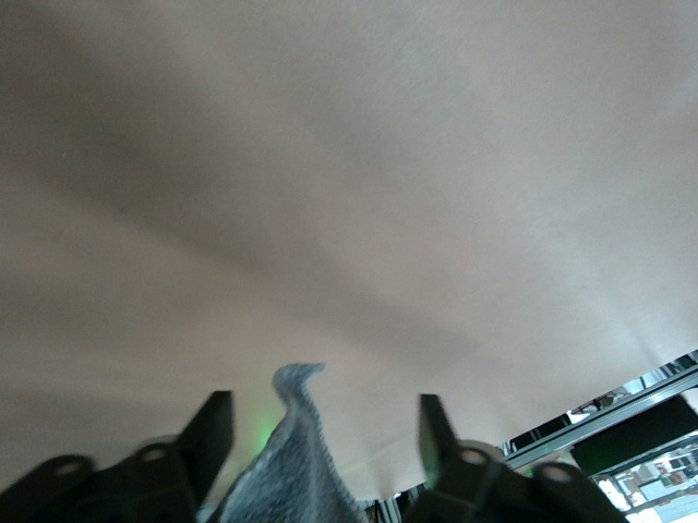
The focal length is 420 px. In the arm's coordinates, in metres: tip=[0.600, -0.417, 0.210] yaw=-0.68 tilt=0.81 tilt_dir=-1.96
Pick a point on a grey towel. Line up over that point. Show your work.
Grey towel: pixel (291, 484)
Going straight down, the gripper lands at: (250, 142)
Offset right in the picture ≈ -0.019 m, ignoring height (the point only appears right of the landing spot because of the viewpoint)
Offset up in the picture ≈ -0.023 m
Picture right, in the arm's axes = (cos(yaw), sin(yaw)) = (cos(-0.68), sin(-0.68)) = (0.778, -0.629)
Picture up, in the arm's axes = (-sin(yaw), cos(yaw)) = (0.629, 0.778)
Move = offset right × picture right + offset up × picture up = -0.019 × (0.778, -0.629) + (-0.023) × (0.629, 0.778) = (-0.029, -0.006) m
Target = tip + move = (0.600, -0.417) + (-0.029, -0.006) = (0.571, -0.423) m
Distance to move = √((-0.029)² + (-0.006)²) = 0.030 m
Already lined up (within 0.02 m)? 0.030 ≥ 0.02, so no
